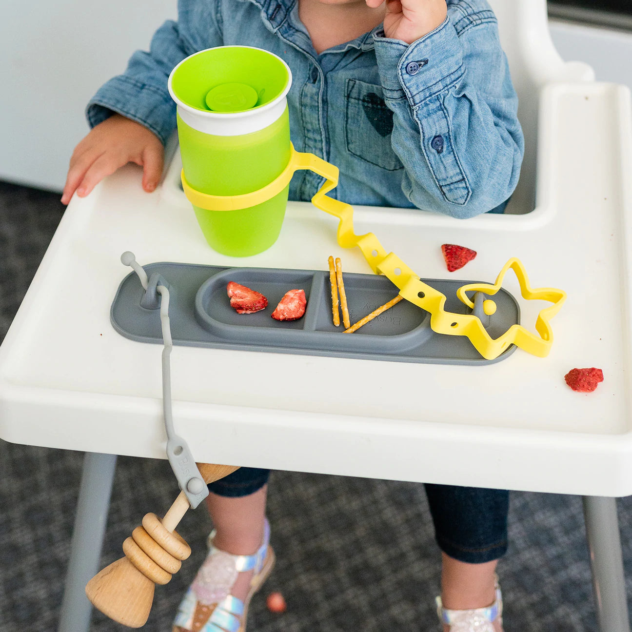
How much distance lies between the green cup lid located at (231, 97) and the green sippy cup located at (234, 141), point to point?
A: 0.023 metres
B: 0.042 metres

B: 0.042 metres

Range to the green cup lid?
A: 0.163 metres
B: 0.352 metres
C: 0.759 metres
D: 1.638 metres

C: 0.759 metres

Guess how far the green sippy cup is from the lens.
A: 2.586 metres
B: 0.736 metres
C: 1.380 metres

B: 0.736 metres

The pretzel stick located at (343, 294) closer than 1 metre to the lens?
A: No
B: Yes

B: Yes

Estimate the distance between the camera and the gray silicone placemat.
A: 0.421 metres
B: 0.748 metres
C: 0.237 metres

B: 0.748 metres

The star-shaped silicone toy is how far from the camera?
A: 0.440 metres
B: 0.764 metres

B: 0.764 metres

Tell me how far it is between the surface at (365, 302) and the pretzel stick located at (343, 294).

0.019 metres.

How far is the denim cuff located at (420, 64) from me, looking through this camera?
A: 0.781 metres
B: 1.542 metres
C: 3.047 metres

A: 0.781 metres

